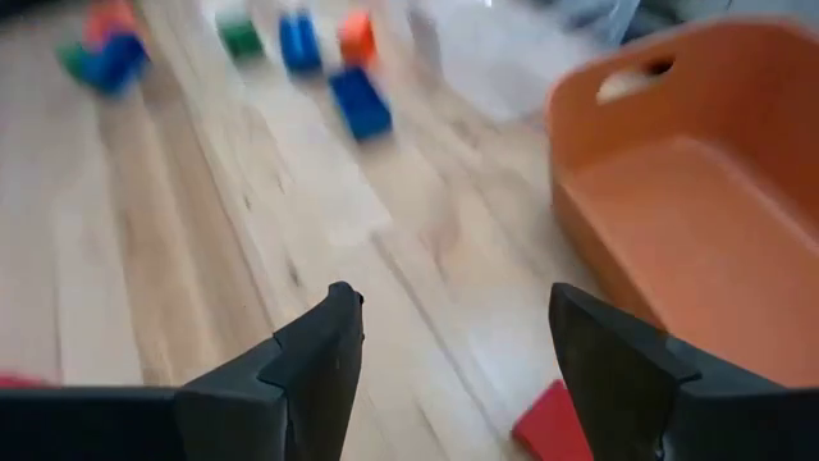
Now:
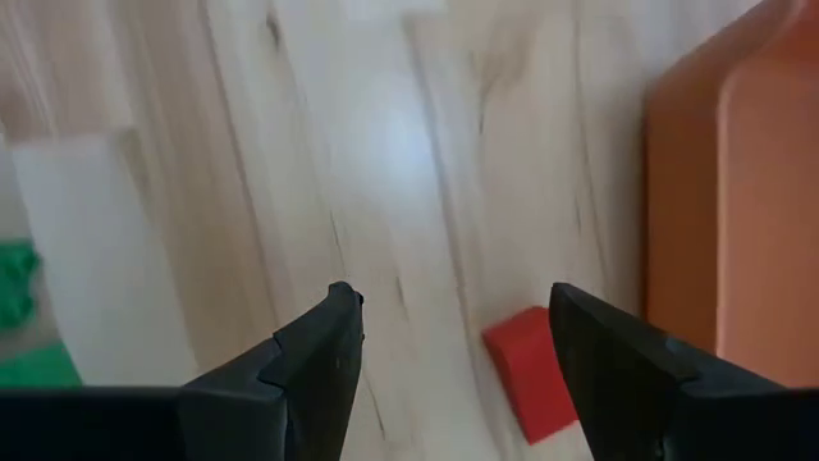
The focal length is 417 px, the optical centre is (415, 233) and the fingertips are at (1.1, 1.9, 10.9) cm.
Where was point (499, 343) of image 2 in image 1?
[523, 429]
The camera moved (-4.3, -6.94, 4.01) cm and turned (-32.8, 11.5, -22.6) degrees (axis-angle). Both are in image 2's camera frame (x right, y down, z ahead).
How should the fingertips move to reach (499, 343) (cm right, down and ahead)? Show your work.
Same point in image 1: (523, 429)
Lens distortion: small
Without the rotation = (523, 429) rotated by (32.8, -11.5, 22.6) degrees = (402, 188)
Disparity in y = 188 - 343 = -155 px
Pixels from centre = 188 - 233 = -45 px
Depth = (focal length · move down - pixels from centre · move ahead) / disparity = (417 · (-6.94) - (-45) · 4.01) / (-155) = (-2893.98 - (-180.45)) / (-155) = -2713.53 / (-155) = 17.5 cm
Right of the camera = (x - centre x) · depth / focal length = (499 - 415) · 17.5 / 417 = 3.5 cm
Down from the camera = (y - centre y) · depth / focal length = (343 - 233) · 17.5 / 417 = 4.6 cm
Offset = (right, down, depth) - fingertips = (3.5, 4.6, 17.5) - (1.1, 1.9, 10.9) = (2.4, 2.7, 6.6) cm
Between the fingers? no
